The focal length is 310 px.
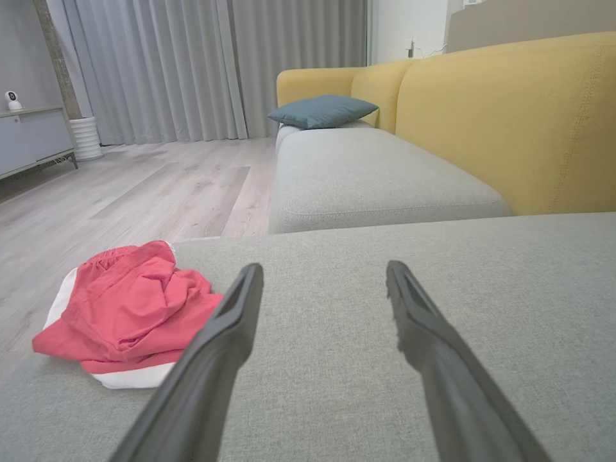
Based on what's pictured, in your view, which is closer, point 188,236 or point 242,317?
point 242,317

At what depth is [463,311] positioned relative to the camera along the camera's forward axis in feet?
0.972

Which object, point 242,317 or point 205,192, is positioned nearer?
point 242,317

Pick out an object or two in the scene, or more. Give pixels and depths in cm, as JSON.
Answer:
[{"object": "blue pillow", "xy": [323, 111], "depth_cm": 171.0}]

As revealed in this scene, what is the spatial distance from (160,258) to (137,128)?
390.6 cm

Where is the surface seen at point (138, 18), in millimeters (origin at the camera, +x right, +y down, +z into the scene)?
(-1700, -2143, 3228)

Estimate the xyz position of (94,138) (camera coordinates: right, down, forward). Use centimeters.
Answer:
(-198.9, -85.7, 298.8)

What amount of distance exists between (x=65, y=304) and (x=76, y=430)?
0.145 m

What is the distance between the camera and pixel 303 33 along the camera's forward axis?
3373mm

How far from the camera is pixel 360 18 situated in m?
3.333

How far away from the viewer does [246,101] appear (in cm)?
362.4

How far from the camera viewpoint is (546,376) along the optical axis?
228 millimetres

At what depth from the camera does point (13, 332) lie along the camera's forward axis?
0.875m

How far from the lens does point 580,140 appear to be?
0.588 m

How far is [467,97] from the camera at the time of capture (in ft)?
3.107

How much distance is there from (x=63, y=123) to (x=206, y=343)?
3272 mm

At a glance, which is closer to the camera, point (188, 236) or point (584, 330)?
point (584, 330)

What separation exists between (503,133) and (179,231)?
1.290 meters
